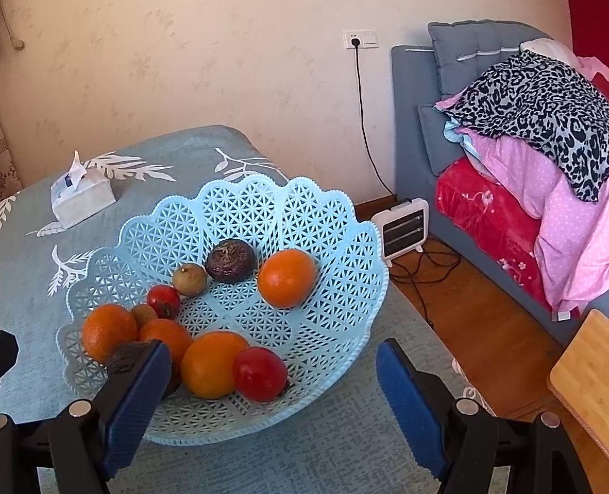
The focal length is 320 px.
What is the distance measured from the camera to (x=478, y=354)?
0.939m

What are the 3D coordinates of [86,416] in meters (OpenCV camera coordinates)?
(-0.054, 0.042, 0.057)

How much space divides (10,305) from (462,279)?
1.421 meters

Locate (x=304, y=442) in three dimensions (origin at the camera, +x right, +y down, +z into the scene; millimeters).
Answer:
(2, 99, 139)

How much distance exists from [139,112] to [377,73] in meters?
1.053

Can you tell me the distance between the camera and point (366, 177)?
157.5 centimetres

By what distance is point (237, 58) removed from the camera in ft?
3.443

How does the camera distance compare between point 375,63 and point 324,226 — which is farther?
point 375,63

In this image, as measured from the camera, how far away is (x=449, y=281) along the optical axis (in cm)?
123.2

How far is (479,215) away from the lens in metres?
1.127

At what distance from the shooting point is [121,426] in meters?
0.060

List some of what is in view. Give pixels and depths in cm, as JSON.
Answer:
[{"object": "tissue box", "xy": [81, 196], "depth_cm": 36.1}, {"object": "small brownish-green fruit", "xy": [189, 278], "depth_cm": 22.5}, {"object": "small white heater", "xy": [403, 227], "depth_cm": 131.5}, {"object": "light blue lattice basket", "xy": [326, 211], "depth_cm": 23.1}, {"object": "dark purple fruit", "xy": [231, 260], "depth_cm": 23.3}]

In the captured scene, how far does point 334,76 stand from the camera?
4.069 ft

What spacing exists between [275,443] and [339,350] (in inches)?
2.36

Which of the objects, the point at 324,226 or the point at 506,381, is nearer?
the point at 324,226

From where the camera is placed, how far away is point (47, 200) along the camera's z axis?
441mm

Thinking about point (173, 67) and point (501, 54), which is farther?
point (501, 54)

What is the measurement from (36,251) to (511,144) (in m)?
1.353
